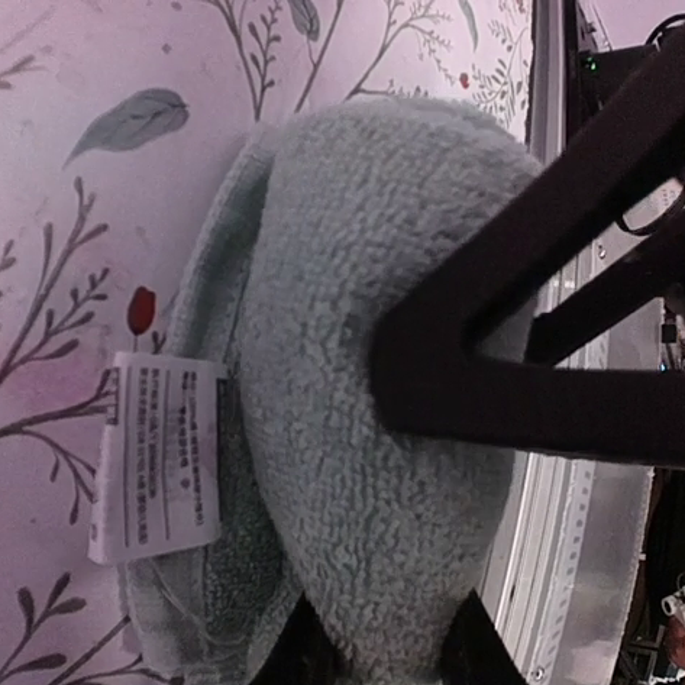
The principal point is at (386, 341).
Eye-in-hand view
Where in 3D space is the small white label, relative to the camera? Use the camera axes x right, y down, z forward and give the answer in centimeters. (-4.1, 3.0, 7.9)
